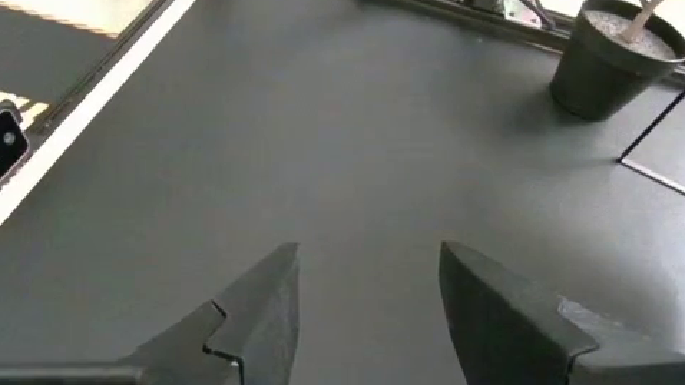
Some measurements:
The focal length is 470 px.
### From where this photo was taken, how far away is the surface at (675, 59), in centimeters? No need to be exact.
About 50 centimeters.

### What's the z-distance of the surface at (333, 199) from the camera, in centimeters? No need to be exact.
About 41 centimeters.

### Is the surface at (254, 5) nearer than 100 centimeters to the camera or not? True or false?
True.

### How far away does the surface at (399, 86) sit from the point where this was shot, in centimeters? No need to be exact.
About 52 centimeters.

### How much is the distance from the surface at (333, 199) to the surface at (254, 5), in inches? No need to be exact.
About 12 inches.

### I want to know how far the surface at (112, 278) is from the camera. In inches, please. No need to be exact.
About 13 inches.

